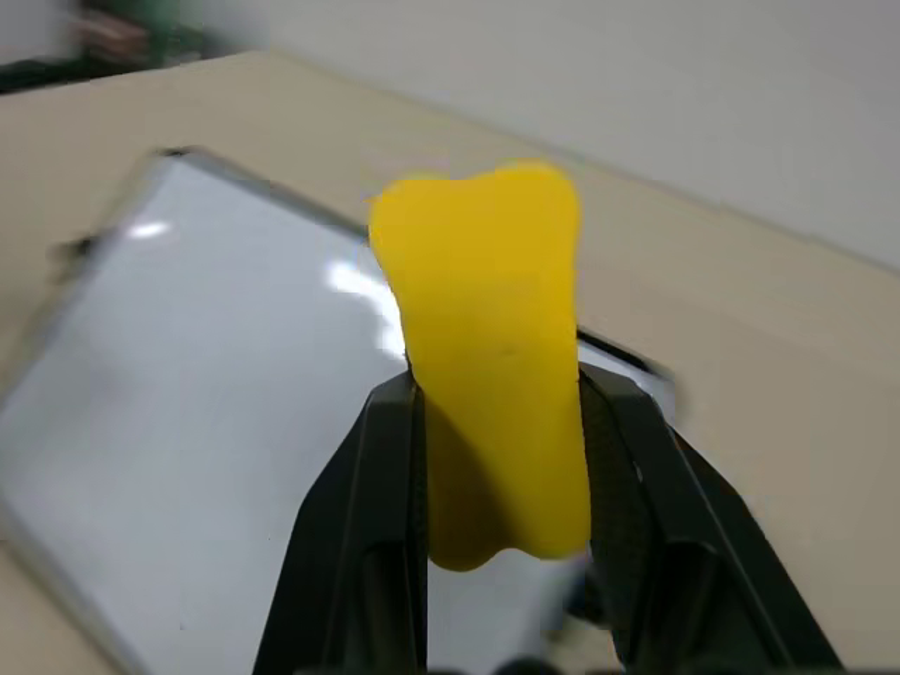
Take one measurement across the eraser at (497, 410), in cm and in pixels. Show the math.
True span ≈ 6.3 cm
Edges: (469, 179), (515, 548)
Apparent span = √((515 − 469)² + (548 − 179)²) = 372 px
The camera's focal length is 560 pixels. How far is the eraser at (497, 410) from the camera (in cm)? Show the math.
Distance = focal length × true span / apparent span = 560 × 6.3 / 372 = 9.5 cm
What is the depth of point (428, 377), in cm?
9.1
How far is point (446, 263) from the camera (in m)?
0.10
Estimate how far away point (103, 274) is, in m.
0.28
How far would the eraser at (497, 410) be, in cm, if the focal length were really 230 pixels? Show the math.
Distance = focal length × true span / apparent span = 230 × 6.3 / 372 = 3.9 cm
